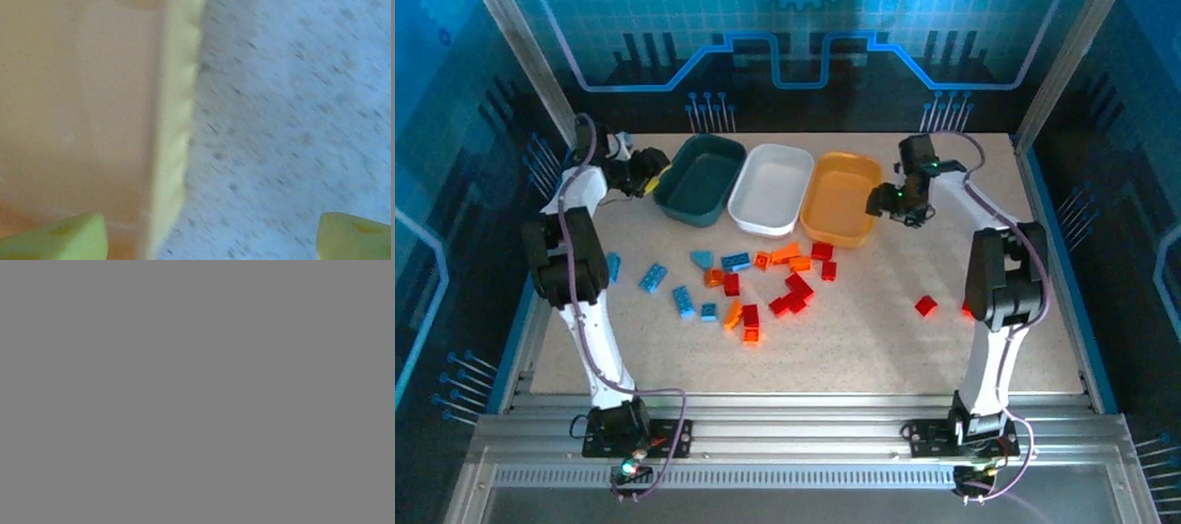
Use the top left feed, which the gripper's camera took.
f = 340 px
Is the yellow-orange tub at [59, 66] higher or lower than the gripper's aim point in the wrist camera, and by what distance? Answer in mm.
up by 8 mm
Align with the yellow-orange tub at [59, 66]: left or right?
left
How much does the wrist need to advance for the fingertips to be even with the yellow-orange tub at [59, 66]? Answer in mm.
109 mm
